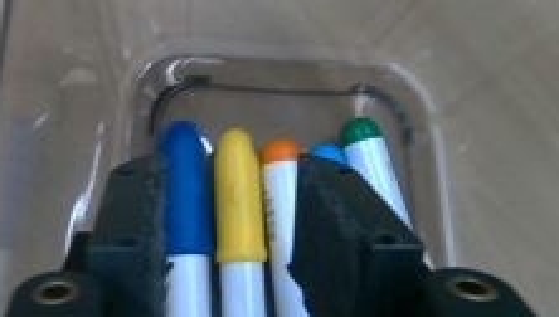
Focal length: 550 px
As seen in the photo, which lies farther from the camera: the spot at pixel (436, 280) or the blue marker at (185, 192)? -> The blue marker at (185, 192)
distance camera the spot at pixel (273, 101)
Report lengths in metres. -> About 0.220 metres
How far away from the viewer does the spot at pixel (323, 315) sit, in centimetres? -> About 8.8 centimetres
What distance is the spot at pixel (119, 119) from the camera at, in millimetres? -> About 205 millimetres
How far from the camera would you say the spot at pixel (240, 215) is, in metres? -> About 0.183 metres
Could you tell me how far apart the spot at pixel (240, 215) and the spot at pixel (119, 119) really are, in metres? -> About 0.063 metres
